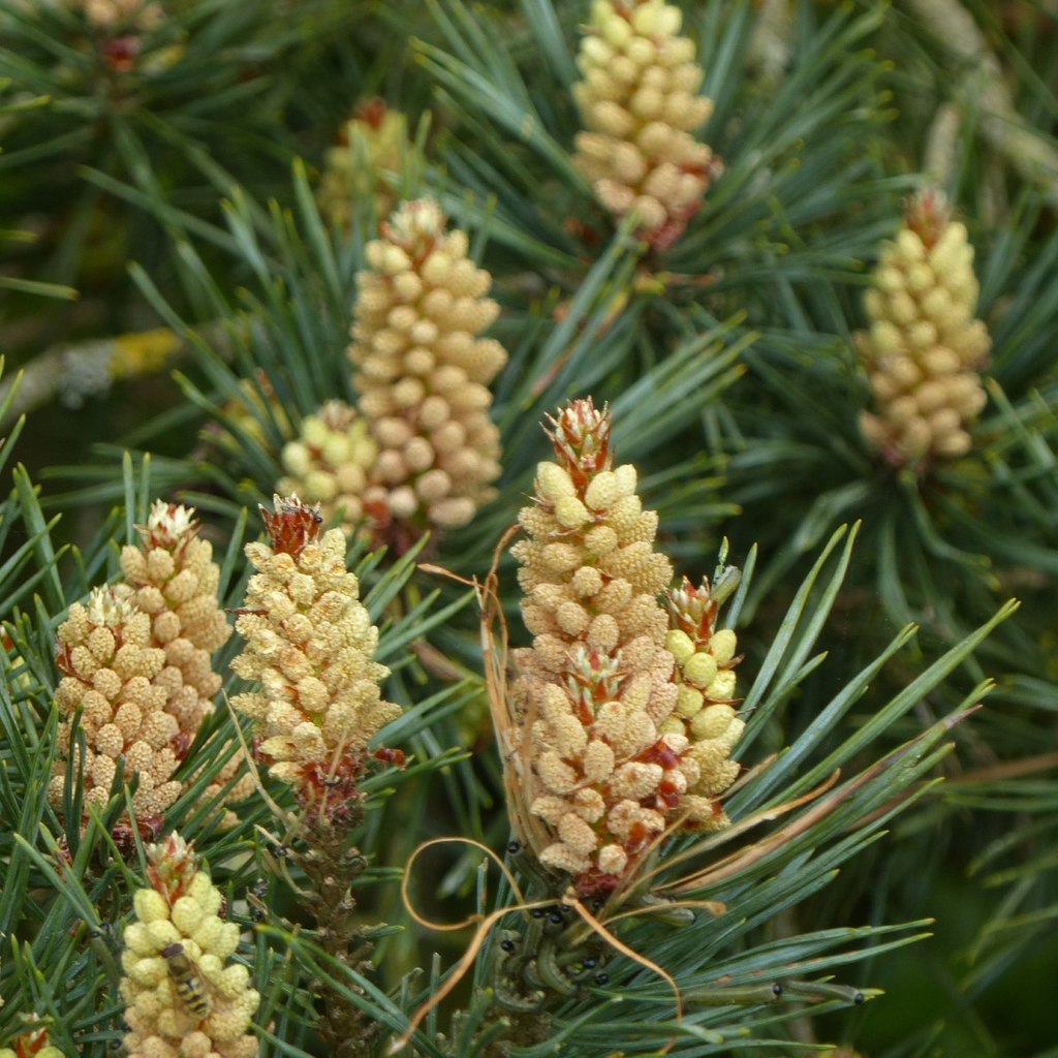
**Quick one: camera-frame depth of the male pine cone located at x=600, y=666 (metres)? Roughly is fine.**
roughly 0.27 metres

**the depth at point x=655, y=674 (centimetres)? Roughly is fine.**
roughly 27 centimetres

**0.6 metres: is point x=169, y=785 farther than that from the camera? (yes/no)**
no

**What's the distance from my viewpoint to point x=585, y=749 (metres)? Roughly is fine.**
roughly 0.27 metres

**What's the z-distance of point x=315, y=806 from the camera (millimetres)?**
roughly 275 millimetres

